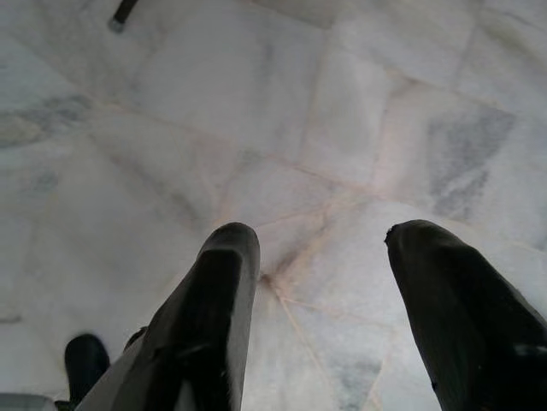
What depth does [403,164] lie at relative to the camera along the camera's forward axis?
674mm

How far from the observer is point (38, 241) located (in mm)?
630

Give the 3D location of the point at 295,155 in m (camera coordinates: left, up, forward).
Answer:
(-0.043, 0.091, 0.668)

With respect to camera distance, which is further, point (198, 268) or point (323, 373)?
point (323, 373)

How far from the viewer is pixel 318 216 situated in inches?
25.79

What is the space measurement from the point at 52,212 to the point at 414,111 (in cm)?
73.6

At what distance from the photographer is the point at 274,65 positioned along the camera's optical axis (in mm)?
694

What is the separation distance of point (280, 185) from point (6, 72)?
59.2 centimetres

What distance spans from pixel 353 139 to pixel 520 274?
0.418 metres

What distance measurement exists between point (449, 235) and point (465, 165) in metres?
0.694

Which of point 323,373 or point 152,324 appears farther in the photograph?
point 323,373

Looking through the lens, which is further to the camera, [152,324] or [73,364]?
[73,364]

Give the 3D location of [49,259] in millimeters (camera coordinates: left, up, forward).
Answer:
(413, -105, 627)

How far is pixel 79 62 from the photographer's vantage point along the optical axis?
2.226 ft

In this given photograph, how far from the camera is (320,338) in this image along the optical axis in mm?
628

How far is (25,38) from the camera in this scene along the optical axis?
2.260ft

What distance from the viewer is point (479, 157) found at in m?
0.685

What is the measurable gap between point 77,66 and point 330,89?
51.0cm

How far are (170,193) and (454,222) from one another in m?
0.553

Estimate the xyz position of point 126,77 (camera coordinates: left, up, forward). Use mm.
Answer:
(293, 249, 678)

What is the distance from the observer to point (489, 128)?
70.0 centimetres
